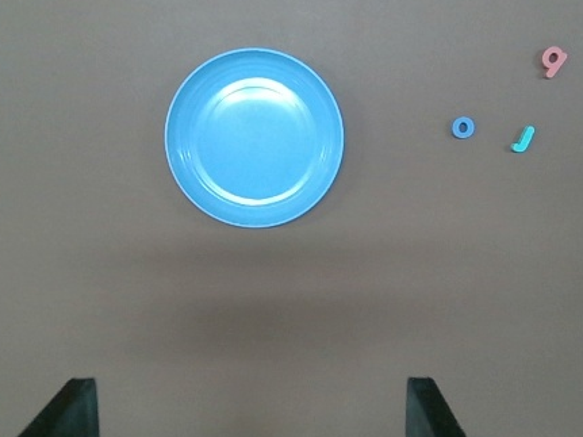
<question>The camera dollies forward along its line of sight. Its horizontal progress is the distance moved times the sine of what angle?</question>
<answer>roughly 11°</answer>
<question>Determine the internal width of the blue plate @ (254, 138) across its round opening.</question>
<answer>roughly 184 mm</answer>
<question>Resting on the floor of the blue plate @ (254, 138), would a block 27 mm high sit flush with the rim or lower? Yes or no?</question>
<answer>no</answer>
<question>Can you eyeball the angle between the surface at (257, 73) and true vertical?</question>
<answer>roughly 70°</answer>
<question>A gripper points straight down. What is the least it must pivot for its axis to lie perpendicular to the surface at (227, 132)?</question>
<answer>roughly 2°</answer>
